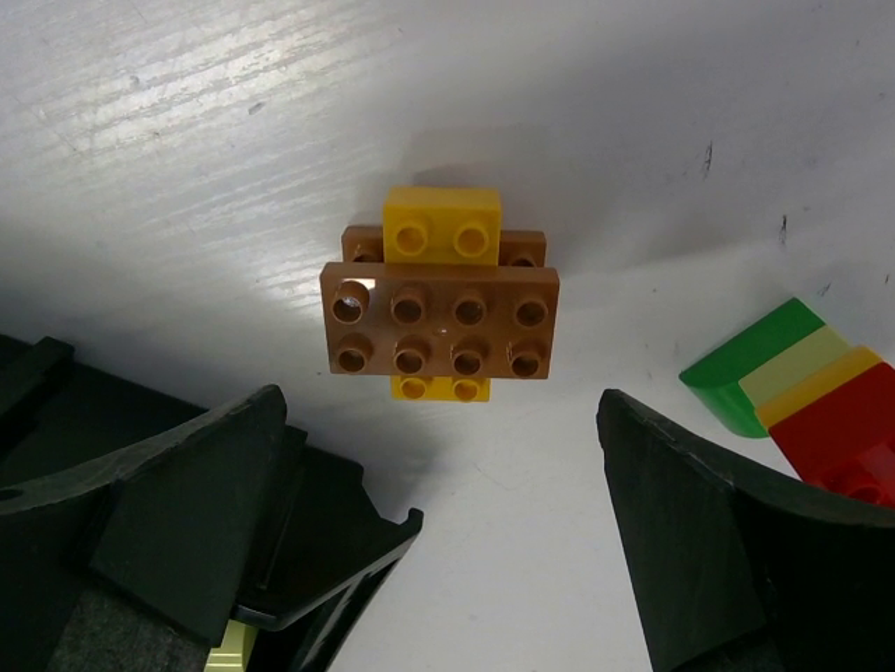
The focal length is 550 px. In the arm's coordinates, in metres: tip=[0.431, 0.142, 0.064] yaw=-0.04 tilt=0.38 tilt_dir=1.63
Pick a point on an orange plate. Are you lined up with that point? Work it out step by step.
Orange plate: at (439, 319)
Spot straight below the gripper: (441, 381)
Gap right in the image ≈ 0.000 m
Gap up in the image ≈ 0.020 m
Image right, in the arm's axes = (cos(yaw), sin(yaw)) = (cos(-0.04), sin(-0.04)) = (0.999, -0.040)
Image up, in the arm's axes = (-sin(yaw), cos(yaw)) = (0.040, 0.999)
Move = gap right * image right + gap up * image up = 0.000 * (0.999, -0.040) + 0.020 * (0.040, 0.999) = (0.001, 0.020) m
New position = tip + move = (0.431, 0.142) + (0.001, 0.020) = (0.432, 0.162) m
Length of the move = sqrt(0.001^2 + 0.020^2) = 0.02002 m
Lined up (within 0.02 m)? 0.02002 >= 0.02, so no
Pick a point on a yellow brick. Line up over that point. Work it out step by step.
Yellow brick: at (442, 221)
Spot straight below the gripper: (441, 381)
Gap right in the image ≈ 0.001 m
Gap up in the image ≈ 0.044 m
Image right, in the arm's axes = (cos(yaw), sin(yaw)) = (cos(-0.04), sin(-0.04)) = (0.999, -0.040)
Image up, in the arm's axes = (-sin(yaw), cos(yaw)) = (0.040, 0.999)
Move = gap right * image right + gap up * image up = 0.001 * (0.999, -0.040) + 0.044 * (0.040, 0.999) = (0.003, 0.044) m
New position = tip + move = (0.431, 0.142) + (0.003, 0.044) = (0.434, 0.186) m
Length of the move = sqrt(0.003^2 + 0.044^2) = 0.044 m
Lined up before the move (within 0.02 m)? 0.044 >= 0.02, so no
